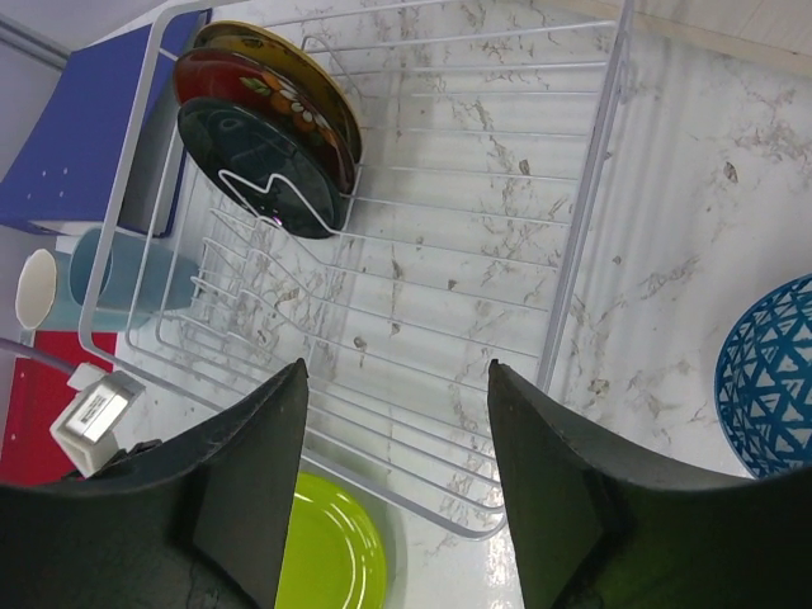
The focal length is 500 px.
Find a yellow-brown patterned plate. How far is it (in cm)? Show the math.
Pixel: (237, 37)
Endpoints: (213, 23), (359, 128)
Size in pixels = sqrt((359 - 213)**2 + (128 - 23)**2) = 180 px
True size ~ 12.3 cm
Distance from the camera = focal length * true size / size in pixels = 500 * 12.3 / 180 = 34.2 cm
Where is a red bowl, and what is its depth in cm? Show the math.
Pixel: (207, 72)
Endpoints: (177, 59), (350, 154)
Size in pixels = sqrt((350 - 177)**2 + (154 - 59)**2) = 197 px
True size ~ 13.9 cm
Distance from the camera = focal length * true size / size in pixels = 500 * 13.9 / 197 = 35.3 cm
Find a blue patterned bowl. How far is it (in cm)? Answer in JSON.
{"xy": [765, 358], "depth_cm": 25.9}
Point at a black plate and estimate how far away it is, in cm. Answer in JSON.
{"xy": [223, 136], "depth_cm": 36.9}
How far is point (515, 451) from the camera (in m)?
0.113
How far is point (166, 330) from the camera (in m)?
0.558
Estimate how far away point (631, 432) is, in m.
0.305
